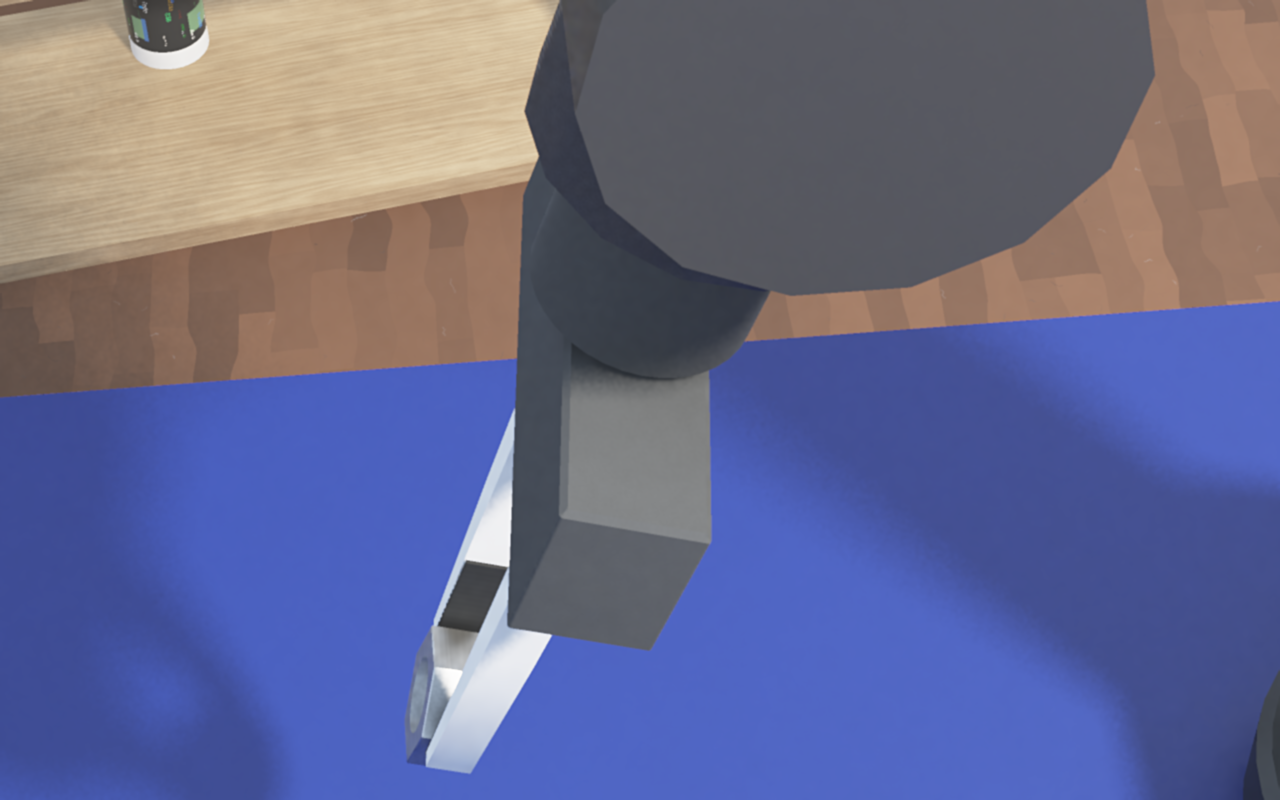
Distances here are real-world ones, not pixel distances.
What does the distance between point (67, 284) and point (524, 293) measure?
125.8 centimetres

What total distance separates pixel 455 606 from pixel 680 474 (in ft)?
0.561

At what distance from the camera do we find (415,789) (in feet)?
2.877

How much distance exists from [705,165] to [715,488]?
0.452 meters

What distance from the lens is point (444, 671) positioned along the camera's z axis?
745 mm

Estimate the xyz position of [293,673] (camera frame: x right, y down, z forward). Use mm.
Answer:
(-109, 86, 906)

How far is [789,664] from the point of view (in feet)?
2.976

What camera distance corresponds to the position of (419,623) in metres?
0.919

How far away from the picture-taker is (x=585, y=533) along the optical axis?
59.1cm

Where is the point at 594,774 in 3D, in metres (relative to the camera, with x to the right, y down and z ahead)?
(-0.014, 0.115, 0.880)

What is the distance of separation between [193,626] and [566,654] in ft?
0.394

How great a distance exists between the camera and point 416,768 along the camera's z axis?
88.2 centimetres

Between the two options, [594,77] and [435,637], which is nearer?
[594,77]

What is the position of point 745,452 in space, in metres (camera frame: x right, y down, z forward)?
(0.035, 0.018, 0.965)

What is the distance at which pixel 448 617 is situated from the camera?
761 millimetres

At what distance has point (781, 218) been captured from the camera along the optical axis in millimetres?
521

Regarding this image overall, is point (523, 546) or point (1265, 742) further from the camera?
point (1265, 742)

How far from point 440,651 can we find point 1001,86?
0.300m

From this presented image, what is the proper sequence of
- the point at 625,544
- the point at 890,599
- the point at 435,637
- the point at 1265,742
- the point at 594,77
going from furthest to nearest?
the point at 890,599, the point at 1265,742, the point at 435,637, the point at 625,544, the point at 594,77

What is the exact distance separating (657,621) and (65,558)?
373mm

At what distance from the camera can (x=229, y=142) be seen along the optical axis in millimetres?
1943

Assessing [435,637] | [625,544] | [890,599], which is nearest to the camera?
[625,544]
